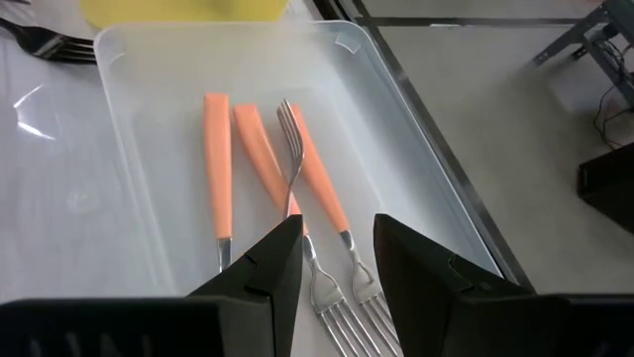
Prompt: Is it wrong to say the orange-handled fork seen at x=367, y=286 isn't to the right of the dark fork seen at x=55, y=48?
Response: yes

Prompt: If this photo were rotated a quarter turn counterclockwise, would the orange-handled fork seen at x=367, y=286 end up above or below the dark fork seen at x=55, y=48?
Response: above

